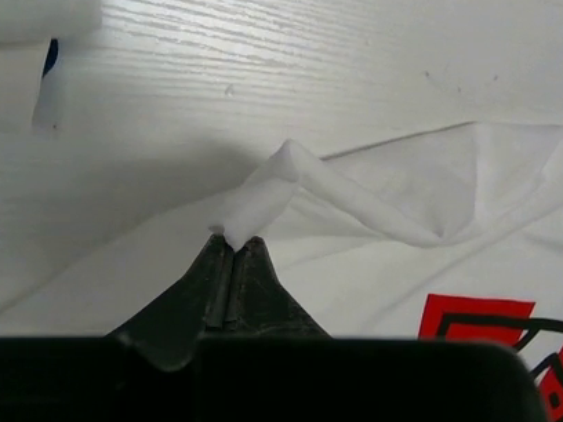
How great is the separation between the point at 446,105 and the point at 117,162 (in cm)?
15.5

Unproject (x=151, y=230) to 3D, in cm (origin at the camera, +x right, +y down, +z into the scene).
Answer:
(-5.6, 0.9, 23.2)

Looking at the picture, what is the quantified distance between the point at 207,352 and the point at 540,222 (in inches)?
11.36

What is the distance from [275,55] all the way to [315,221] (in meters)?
0.074

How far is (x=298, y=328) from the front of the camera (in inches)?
3.34

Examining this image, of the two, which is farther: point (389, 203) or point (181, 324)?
point (389, 203)

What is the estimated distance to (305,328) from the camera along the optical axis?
86 millimetres

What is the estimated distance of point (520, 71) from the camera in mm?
269

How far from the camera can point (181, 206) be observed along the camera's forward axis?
0.765 ft

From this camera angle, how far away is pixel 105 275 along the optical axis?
0.755ft

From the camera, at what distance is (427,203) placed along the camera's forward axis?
26.3 centimetres

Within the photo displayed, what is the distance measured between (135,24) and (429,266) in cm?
18.2

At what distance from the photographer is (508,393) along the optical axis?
0.033 m

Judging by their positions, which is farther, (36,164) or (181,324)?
(36,164)

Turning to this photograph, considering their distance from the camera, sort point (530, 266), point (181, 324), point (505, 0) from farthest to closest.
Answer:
1. point (530, 266)
2. point (505, 0)
3. point (181, 324)

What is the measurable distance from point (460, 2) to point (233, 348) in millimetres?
253

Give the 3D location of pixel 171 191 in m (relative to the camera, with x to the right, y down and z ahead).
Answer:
(-0.047, -0.009, 0.230)

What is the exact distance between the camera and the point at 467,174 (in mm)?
267

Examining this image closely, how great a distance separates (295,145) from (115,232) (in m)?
0.085

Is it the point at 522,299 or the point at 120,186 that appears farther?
the point at 522,299

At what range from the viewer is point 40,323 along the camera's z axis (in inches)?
8.93

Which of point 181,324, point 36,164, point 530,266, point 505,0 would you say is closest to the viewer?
point 181,324

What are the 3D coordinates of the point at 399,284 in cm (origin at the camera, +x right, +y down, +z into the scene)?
(5.9, 3.7, 27.6)
